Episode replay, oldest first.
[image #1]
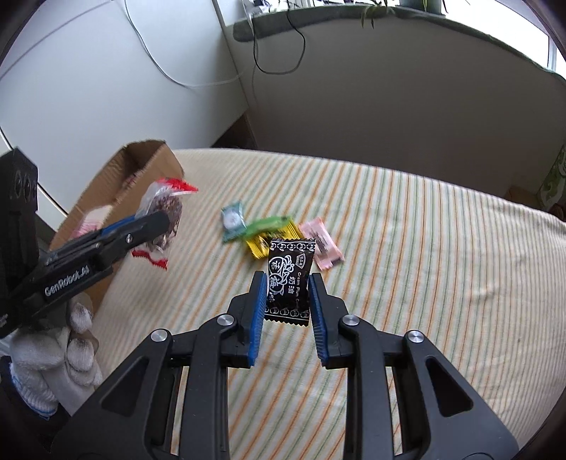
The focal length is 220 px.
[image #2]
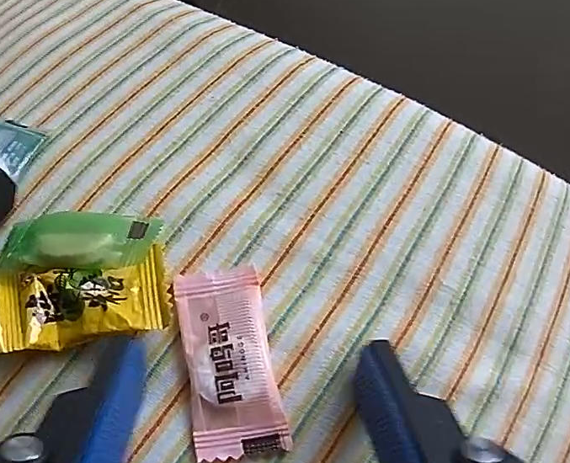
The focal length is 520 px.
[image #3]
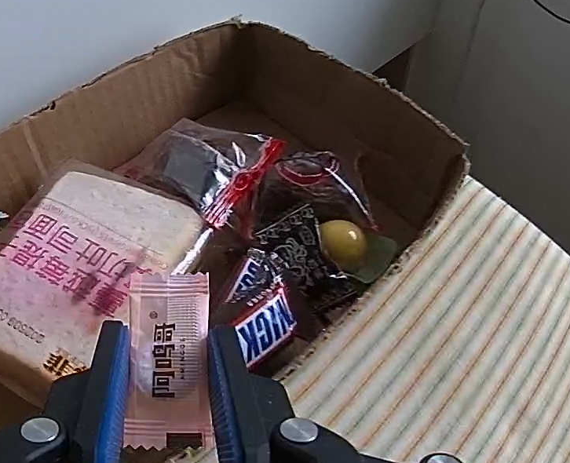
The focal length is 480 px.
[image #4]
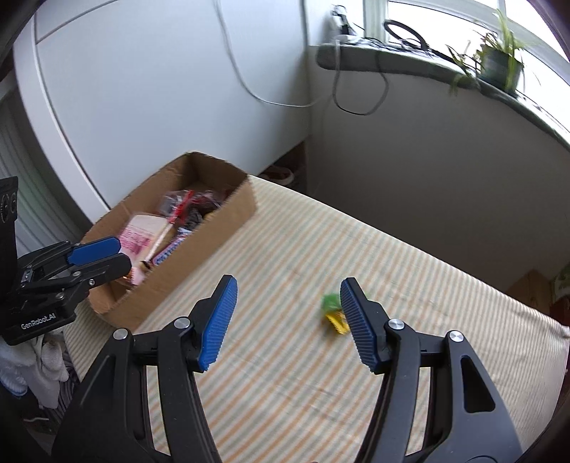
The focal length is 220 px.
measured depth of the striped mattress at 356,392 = 15.3 cm
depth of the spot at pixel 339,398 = 15.2 cm
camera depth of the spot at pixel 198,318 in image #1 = 16.8 cm
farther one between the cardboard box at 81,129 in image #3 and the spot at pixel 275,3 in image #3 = The spot at pixel 275,3 in image #3
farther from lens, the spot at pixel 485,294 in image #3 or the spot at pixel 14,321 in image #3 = The spot at pixel 485,294 in image #3
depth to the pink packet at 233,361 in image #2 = 12.1 cm
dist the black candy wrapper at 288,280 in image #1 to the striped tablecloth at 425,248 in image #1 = 12.9 cm
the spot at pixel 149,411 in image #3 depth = 11.1 cm
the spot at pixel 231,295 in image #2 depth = 13.1 cm
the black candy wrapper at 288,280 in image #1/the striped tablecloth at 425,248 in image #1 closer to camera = The black candy wrapper
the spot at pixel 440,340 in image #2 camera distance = 13.1 cm
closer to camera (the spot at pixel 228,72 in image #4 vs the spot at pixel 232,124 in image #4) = The spot at pixel 228,72 in image #4
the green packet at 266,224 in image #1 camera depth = 20.1 cm
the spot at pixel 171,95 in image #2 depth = 17.1 cm
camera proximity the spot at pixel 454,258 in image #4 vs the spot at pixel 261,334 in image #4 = The spot at pixel 261,334 in image #4
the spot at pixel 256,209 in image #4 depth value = 31.7 cm
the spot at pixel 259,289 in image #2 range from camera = 13.3 cm
